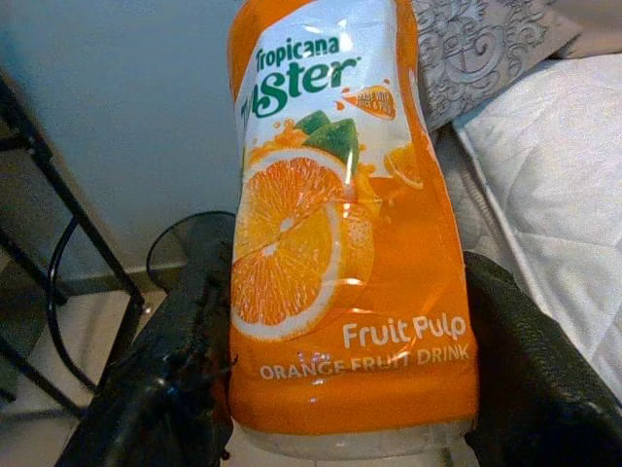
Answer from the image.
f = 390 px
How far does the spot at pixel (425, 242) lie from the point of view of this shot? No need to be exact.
3 inches
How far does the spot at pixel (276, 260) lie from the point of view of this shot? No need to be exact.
3 inches
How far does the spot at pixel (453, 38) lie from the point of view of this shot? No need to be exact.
18 inches
